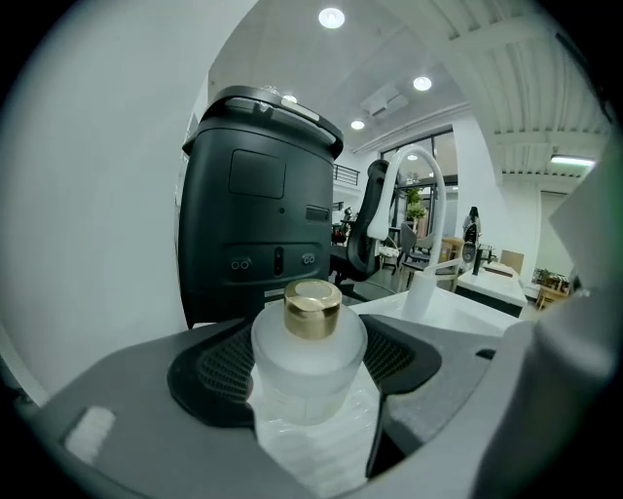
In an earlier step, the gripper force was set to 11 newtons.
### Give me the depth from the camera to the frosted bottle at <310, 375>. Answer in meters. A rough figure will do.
It's roughly 0.06 metres from the lens.

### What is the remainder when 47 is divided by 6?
The remainder is 5.

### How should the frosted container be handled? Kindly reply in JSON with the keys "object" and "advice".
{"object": "frosted container", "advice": "Grip the body gently and evenly, keep it upright, and avoid lifting it by the cap alone."}

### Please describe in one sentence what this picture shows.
A wide-angle view shows a frosted container with a gold-coloured cap between dark gripper jaws, with a large dark casing, an office chair and a bright, high-ceilinged room beyond.

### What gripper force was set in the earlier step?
11 newtons

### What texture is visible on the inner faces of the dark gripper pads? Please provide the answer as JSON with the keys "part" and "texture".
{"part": "inner faces of the dark gripper pads", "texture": "a fine pattern of small, regularly repeated marks"}

